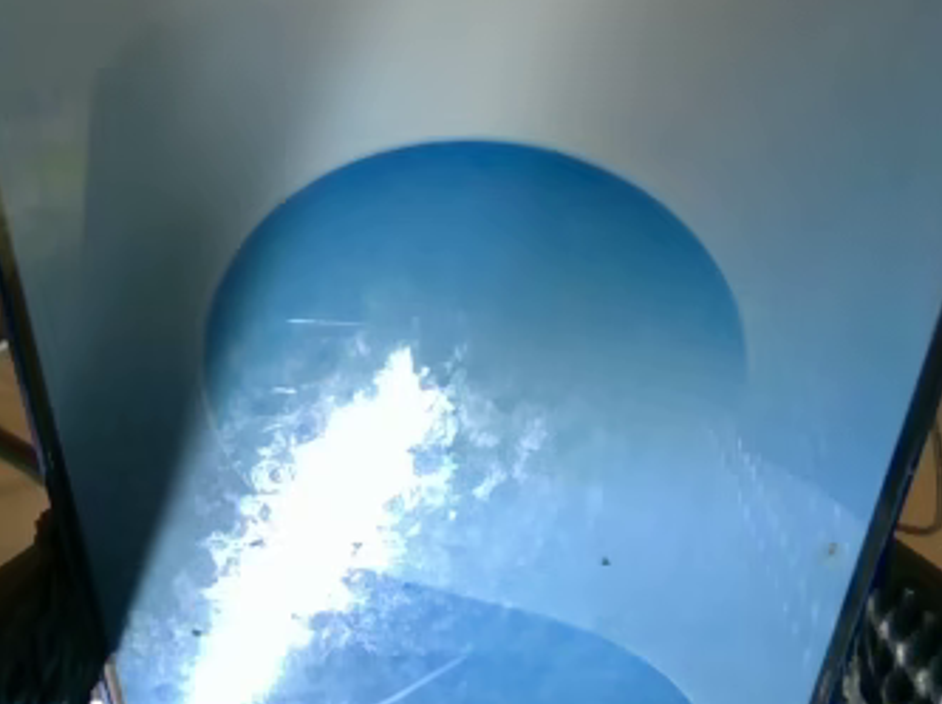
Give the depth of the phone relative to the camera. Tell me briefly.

About 0.064 m from the camera.

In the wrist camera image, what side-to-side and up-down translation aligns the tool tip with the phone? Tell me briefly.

The offset is 0.003 m right and 0.056 m up.

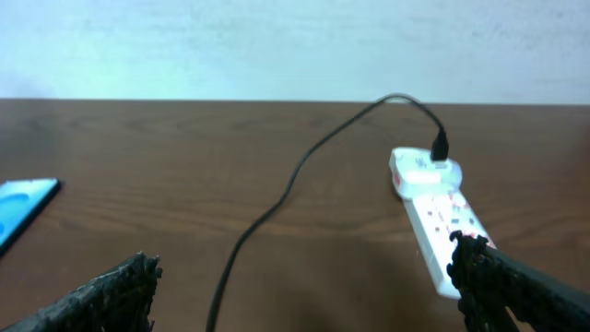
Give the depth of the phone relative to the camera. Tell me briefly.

About 0.374 m from the camera.

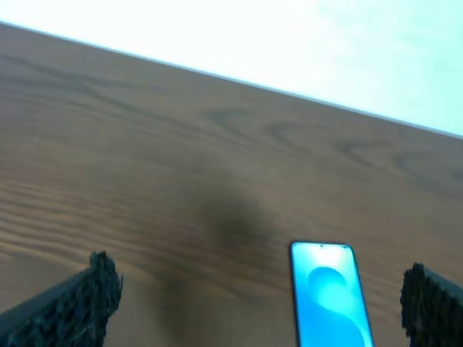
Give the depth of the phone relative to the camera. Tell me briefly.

About 0.319 m from the camera.

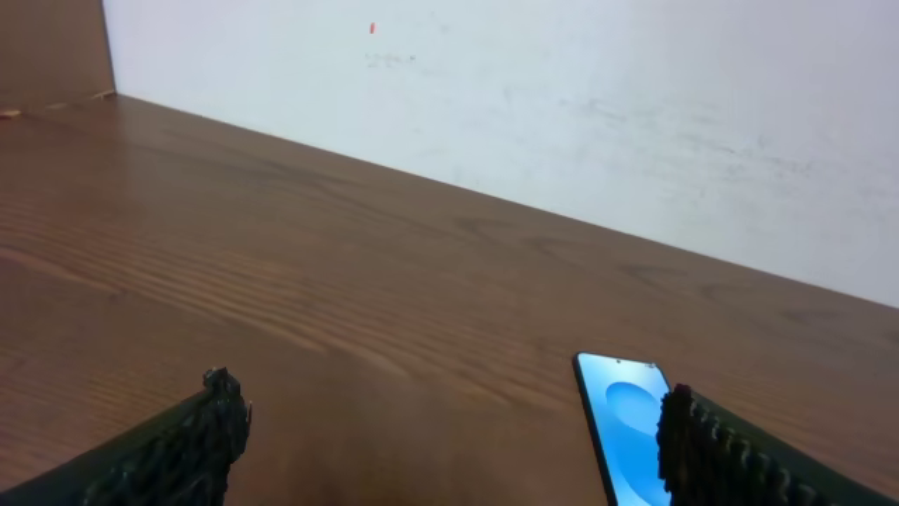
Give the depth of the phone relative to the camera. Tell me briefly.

About 0.349 m from the camera.

